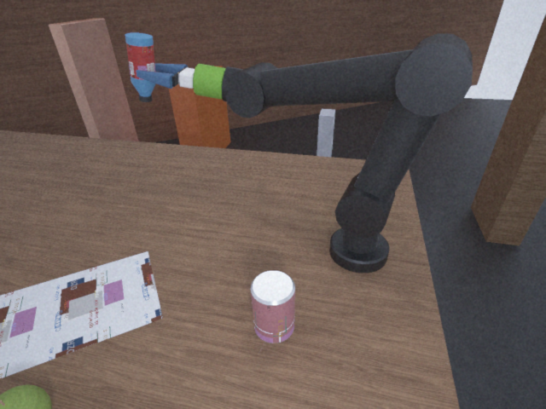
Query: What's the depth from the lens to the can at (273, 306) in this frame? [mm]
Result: 508 mm
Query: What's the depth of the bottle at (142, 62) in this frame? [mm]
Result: 717 mm
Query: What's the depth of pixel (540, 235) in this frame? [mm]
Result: 1929 mm
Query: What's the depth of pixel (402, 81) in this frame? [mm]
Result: 474 mm
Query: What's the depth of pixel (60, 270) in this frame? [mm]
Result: 730 mm
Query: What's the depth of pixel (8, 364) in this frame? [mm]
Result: 549 mm
